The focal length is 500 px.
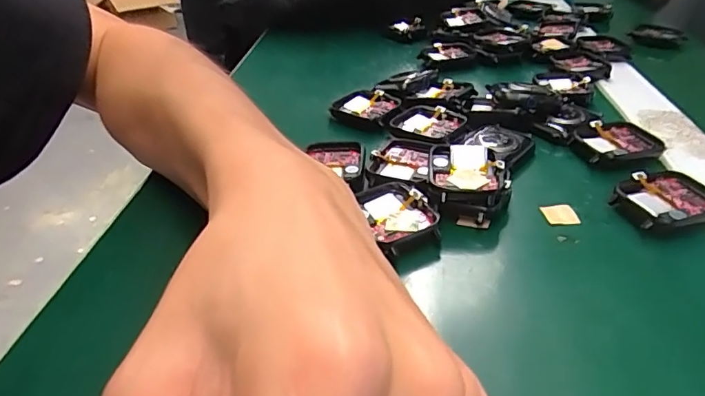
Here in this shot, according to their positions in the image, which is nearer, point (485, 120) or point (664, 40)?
point (485, 120)

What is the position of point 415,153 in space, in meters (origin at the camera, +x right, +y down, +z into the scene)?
(0.036, -0.025, 0.284)

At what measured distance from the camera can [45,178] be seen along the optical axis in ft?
6.03

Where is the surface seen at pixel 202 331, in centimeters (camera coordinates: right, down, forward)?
(-3.5, 3.1, 12.0)

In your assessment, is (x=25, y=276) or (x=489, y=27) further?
(x=25, y=276)

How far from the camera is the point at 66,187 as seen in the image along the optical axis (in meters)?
1.81

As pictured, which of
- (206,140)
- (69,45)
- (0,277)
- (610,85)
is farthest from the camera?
(0,277)

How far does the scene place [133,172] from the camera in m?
1.78

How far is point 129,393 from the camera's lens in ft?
0.38

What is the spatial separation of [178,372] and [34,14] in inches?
10.10

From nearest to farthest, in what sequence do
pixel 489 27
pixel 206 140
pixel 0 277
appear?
pixel 206 140 < pixel 489 27 < pixel 0 277

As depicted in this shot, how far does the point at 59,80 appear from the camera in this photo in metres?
0.30

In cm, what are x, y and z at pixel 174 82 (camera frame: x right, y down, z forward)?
(-9.1, -5.9, 26.2)

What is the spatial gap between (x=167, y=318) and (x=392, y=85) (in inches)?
10.64

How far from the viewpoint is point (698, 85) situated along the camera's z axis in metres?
1.31

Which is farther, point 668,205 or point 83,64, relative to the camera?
point 83,64

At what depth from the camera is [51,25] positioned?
11.46 inches

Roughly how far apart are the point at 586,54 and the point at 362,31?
0.719ft

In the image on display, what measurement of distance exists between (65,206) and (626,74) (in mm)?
1665

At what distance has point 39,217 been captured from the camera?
1582mm

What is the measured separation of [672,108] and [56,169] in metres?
2.01

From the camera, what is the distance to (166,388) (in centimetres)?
11.5

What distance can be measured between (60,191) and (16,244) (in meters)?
0.33
